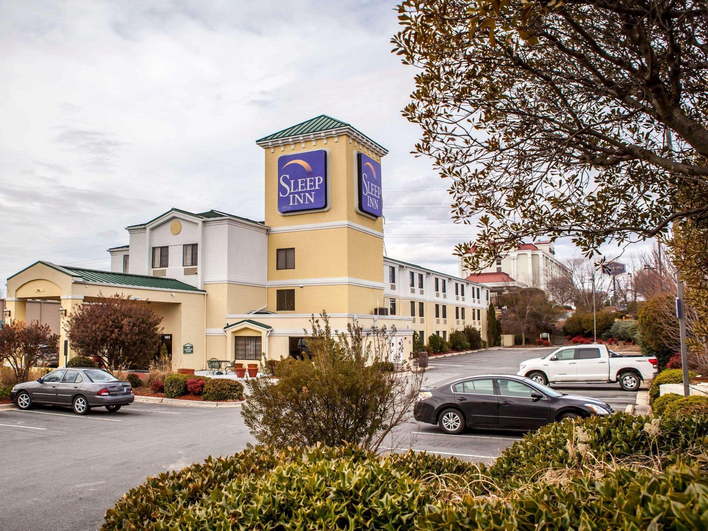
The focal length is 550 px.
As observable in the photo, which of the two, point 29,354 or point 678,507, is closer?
point 678,507

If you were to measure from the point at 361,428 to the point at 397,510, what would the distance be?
3.59 meters

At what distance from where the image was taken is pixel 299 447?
6.74 meters

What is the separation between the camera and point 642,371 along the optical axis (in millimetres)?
21961

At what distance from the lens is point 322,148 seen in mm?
36787

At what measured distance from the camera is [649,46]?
13.2 feet

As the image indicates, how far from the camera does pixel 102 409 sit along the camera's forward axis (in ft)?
64.6

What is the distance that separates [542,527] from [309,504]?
1.49 meters

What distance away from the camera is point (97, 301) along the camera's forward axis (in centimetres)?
2900

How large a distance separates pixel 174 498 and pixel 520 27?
449 centimetres

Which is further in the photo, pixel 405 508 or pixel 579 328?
pixel 579 328

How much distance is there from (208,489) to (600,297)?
249ft

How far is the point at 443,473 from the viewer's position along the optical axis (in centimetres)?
460

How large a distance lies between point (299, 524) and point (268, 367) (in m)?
4.68

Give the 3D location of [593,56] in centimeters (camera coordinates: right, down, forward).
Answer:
(242, -211, 561)

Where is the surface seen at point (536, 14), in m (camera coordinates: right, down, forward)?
(1.60, -2.20, 4.86)

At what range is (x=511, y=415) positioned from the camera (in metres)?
13.3

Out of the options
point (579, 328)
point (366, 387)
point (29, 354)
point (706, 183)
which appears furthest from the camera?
point (579, 328)

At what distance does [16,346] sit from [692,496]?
2411cm

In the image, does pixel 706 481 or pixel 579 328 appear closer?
pixel 706 481

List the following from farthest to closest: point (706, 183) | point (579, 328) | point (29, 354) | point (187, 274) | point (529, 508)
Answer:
point (579, 328)
point (187, 274)
point (29, 354)
point (706, 183)
point (529, 508)

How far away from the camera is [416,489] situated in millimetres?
3529

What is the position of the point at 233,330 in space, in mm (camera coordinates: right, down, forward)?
(-7705, 4175, 35081)
